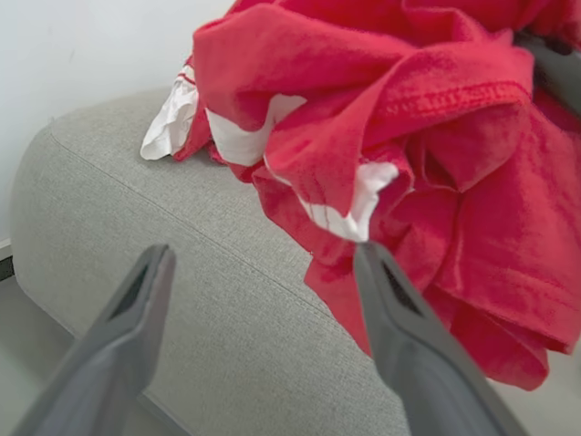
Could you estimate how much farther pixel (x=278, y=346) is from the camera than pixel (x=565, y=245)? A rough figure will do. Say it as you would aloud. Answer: Two hundred nineteen millimetres.
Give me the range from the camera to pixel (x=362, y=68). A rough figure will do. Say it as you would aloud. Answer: One hundred twenty-eight millimetres.
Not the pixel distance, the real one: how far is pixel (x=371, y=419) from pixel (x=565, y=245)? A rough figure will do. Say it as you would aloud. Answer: Two hundred fifty-eight millimetres.
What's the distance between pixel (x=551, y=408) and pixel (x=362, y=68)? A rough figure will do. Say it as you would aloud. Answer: Nine hundred forty-nine millimetres.
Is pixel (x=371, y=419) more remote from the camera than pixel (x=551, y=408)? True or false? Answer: False.
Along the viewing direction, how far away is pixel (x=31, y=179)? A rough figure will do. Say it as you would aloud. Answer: Four hundred seventy-nine millimetres.
